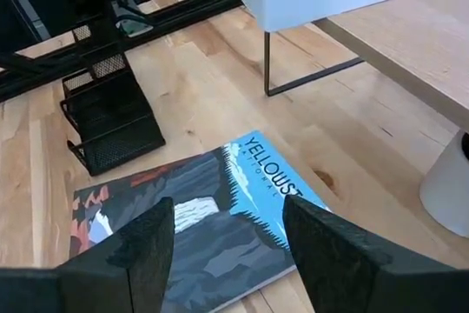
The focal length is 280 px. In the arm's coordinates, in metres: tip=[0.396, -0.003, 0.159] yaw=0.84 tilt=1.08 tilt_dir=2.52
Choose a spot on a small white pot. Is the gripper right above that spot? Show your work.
Small white pot: pixel (449, 188)
Where the gripper would land: (257, 307)
Offset right in the picture ≈ 0.165 m
Offset up in the picture ≈ 0.071 m
Picture right, in the arm's axes = (cos(yaw), sin(yaw)) = (cos(0.84), sin(0.84)) = (0.667, 0.745)
Picture up, in the arm's axes = (-sin(yaw), cos(yaw)) = (-0.745, 0.667)
Move = offset right * picture right + offset up * picture up = 0.165 * (0.667, 0.745) + 0.071 * (-0.745, 0.667) = (0.057, 0.170) m
Goal = tip + move = (0.396, -0.003) + (0.057, 0.170) = (0.453, 0.167) m
Length of the move = sqrt(0.057^2 + 0.170^2) = 0.179 m
Lined up (within 0.02 m)? 0.179 >= 0.02, so no
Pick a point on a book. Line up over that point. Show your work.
Book: pixel (227, 185)
Where the gripper would land: (257, 307)
Offset right in the picture ≈ -0.017 m
Offset up in the picture ≈ 0.118 m
Picture right, in the arm's axes = (cos(yaw), sin(yaw)) = (cos(0.84), sin(0.84)) = (0.667, 0.745)
Picture up, in the arm's axes = (-sin(yaw), cos(yaw)) = (-0.745, 0.667)
Move = offset right * picture right + offset up * picture up = -0.017 * (0.667, 0.745) + 0.118 * (-0.745, 0.667) = (-0.099, 0.066) m
Goal = tip + move = (0.396, -0.003) + (-0.099, 0.066) = (0.297, 0.063) m
Length of the move = sqrt((-0.099)^2 + 0.066^2) = 0.119 m
Lined up to begin with (within 0.02 m)? 0.119 >= 0.02, so no
